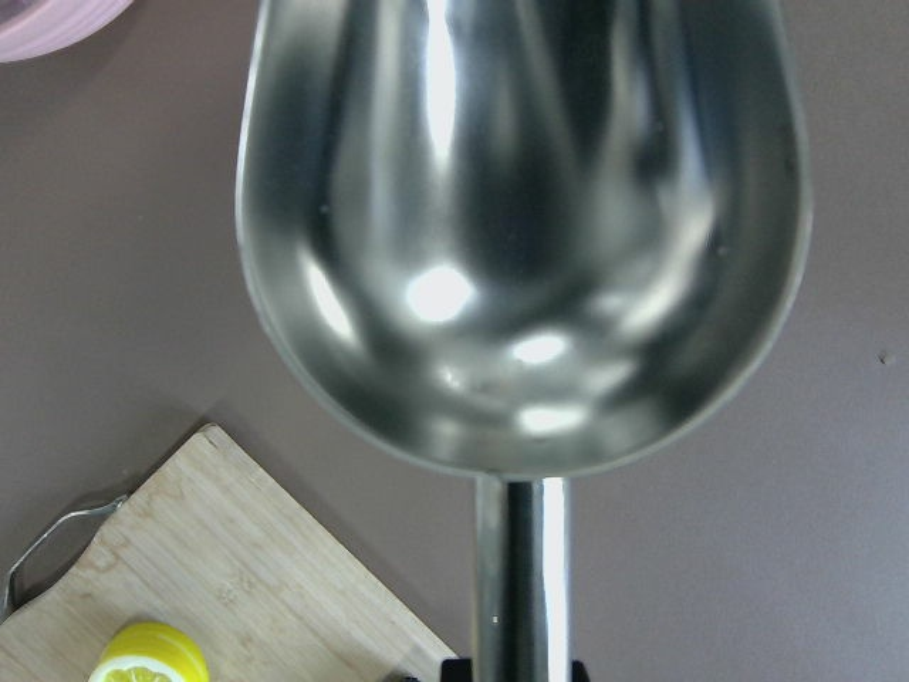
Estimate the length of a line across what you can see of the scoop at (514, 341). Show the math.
Actual size ≈ 8.8 cm
Opposite edges: (273, 341), (771, 341)
Size in the image = 771 - 273 = 498 px
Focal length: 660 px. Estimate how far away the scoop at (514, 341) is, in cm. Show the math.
Distance = focal length * actual size / size in the image = 660 * 8.8 / 498 = 11.7 cm
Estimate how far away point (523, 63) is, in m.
0.120
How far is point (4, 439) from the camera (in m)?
0.352
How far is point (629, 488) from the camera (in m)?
0.344
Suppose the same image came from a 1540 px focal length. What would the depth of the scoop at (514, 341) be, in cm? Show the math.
Distance = focal length * actual size / size in the image = 1540 * 8.8 / 498 = 27.2 cm
